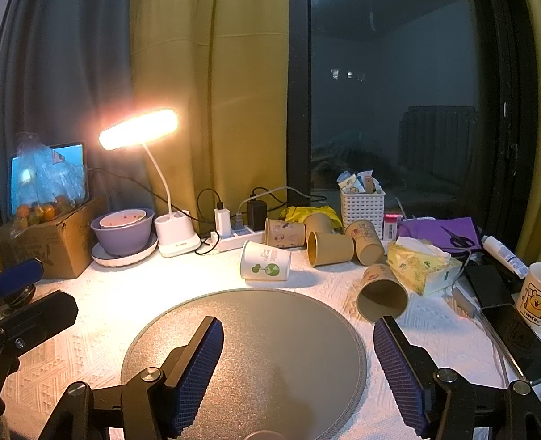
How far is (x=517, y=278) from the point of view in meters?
0.34

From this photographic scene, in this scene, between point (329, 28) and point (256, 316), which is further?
point (329, 28)

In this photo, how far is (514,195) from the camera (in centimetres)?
75.4

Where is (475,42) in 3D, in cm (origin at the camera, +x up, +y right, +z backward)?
(79.9, 83.2, -74.0)

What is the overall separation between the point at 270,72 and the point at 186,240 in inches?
17.47

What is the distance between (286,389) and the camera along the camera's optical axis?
0.26 meters

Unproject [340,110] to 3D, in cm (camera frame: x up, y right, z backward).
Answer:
(31.7, 19.3, -72.9)

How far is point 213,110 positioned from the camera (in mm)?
601

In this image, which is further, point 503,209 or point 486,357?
point 503,209

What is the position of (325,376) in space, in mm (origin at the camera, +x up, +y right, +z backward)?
(-178, 61, -275)

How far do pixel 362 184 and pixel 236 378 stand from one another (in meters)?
0.52

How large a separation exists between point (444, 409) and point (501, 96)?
3.908ft

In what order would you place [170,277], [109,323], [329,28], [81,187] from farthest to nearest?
[329,28], [81,187], [170,277], [109,323]

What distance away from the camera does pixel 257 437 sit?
19.6 cm

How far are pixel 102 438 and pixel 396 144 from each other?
941 millimetres

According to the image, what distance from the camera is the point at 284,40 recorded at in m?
0.53

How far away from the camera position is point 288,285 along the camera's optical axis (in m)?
0.48

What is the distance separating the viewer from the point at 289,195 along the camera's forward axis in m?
0.73

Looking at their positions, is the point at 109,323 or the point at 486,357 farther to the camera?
the point at 109,323

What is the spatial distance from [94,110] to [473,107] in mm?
1334

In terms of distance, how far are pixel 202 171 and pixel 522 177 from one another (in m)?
1.11

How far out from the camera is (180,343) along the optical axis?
34.2 cm

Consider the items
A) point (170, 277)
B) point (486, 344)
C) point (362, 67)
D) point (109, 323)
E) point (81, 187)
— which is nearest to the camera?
point (486, 344)
